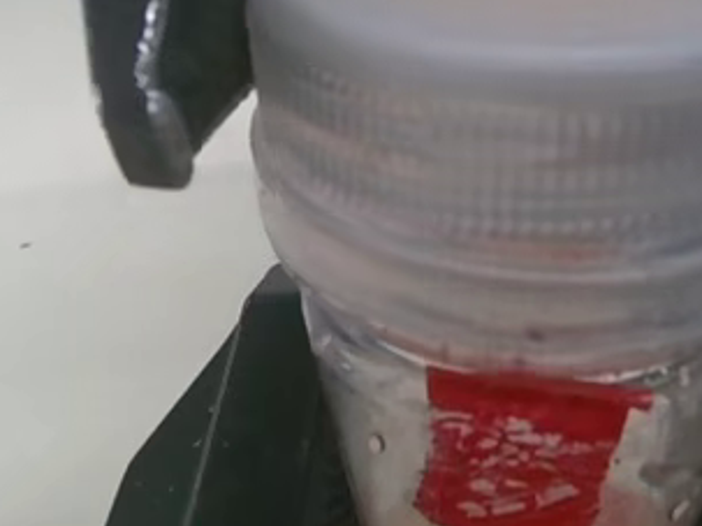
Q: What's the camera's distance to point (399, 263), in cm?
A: 5.3
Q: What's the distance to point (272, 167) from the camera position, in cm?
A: 5.7
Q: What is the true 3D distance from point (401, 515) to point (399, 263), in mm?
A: 20
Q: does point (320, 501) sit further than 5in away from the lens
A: No.
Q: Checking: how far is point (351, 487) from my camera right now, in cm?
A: 6.8
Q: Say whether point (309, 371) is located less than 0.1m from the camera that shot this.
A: Yes.
